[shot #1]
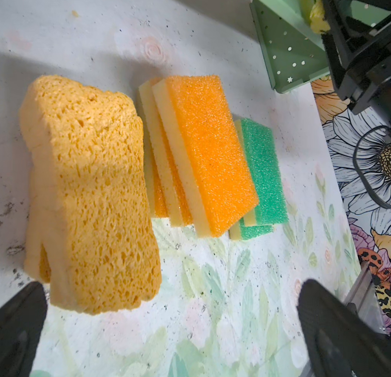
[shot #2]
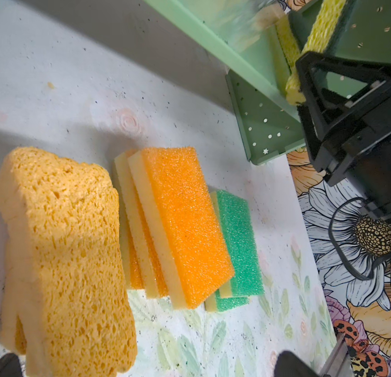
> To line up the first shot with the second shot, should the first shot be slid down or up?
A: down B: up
A
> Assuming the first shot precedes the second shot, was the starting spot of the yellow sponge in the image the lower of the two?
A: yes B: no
B
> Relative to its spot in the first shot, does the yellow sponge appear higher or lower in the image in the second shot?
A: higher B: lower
B
